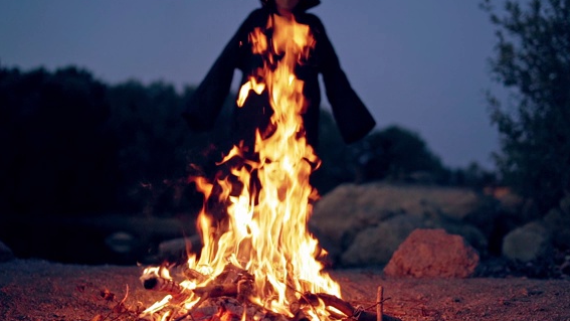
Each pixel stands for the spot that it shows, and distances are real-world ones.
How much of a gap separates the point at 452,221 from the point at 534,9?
4.04 m

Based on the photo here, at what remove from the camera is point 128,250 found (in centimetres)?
1281

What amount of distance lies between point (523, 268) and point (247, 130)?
4.22 metres

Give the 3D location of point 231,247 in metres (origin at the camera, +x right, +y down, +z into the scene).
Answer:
(-0.38, 0.62, 4.52)

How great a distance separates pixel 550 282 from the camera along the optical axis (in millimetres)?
5784

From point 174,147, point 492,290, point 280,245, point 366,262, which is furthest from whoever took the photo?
point 174,147

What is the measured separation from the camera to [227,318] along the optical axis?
366 cm

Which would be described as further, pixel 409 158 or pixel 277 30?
pixel 409 158

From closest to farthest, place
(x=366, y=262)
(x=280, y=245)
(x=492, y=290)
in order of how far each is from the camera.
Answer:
(x=280, y=245), (x=492, y=290), (x=366, y=262)

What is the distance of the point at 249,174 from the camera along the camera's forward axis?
515 centimetres

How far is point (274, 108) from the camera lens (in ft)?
17.1

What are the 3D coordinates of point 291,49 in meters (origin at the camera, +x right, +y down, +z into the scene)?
(0.05, -0.97, 5.54)

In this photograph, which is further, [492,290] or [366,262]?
[366,262]

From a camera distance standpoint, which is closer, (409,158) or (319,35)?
(319,35)

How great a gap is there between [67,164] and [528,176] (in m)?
16.7

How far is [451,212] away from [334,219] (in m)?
2.43

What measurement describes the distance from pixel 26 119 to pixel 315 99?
1920 centimetres

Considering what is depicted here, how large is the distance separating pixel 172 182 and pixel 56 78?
2159 centimetres

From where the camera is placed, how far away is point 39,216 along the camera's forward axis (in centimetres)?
2066

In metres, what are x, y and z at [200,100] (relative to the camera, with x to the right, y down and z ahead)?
(-0.76, -0.55, 5.72)

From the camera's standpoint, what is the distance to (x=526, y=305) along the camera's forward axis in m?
4.64

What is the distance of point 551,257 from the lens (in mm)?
8413

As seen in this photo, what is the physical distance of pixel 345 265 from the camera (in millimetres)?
10527
